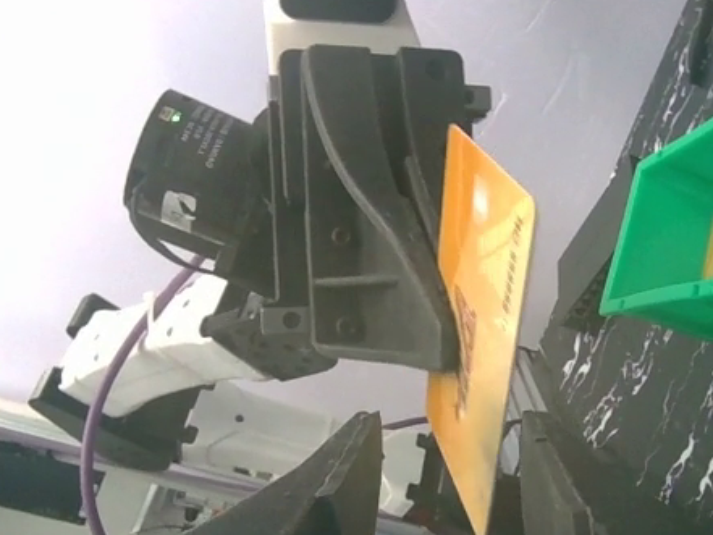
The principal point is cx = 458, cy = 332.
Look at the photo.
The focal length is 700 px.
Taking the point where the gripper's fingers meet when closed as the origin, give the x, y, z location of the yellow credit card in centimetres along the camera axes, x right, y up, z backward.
[1.4, 4.4, 0.4]
